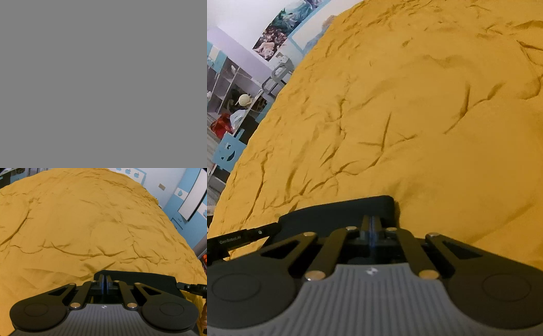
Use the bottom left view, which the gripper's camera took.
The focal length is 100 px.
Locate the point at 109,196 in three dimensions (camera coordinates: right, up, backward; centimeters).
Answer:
(3.4, 35.0, -51.8)

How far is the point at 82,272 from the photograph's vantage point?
16.4 cm

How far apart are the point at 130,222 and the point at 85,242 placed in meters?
0.232

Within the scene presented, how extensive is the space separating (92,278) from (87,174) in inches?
46.92

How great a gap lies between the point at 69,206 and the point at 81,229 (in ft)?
0.464

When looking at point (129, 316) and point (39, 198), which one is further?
point (39, 198)

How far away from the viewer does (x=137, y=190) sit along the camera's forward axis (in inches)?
39.50

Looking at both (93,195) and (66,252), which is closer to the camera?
(66,252)

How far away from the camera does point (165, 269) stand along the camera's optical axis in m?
0.244

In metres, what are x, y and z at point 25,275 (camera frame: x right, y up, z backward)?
(-0.130, -0.036, -0.119)

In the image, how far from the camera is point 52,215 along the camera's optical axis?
0.249 meters

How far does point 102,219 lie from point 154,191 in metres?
1.999

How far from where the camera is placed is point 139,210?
19.64 inches

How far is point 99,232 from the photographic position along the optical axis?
0.263 m

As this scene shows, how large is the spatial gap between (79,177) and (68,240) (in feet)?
3.071

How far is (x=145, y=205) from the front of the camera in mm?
651

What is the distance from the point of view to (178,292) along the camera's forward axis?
0.567 feet

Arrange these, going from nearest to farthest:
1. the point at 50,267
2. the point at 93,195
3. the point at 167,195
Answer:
the point at 50,267, the point at 93,195, the point at 167,195

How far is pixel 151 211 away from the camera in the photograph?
614 millimetres

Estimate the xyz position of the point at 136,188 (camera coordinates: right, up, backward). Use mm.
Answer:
(434, 859, -1005)

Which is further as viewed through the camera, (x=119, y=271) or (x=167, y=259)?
(x=167, y=259)

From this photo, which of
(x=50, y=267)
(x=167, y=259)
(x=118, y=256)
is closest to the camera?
(x=50, y=267)

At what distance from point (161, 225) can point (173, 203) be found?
1789mm
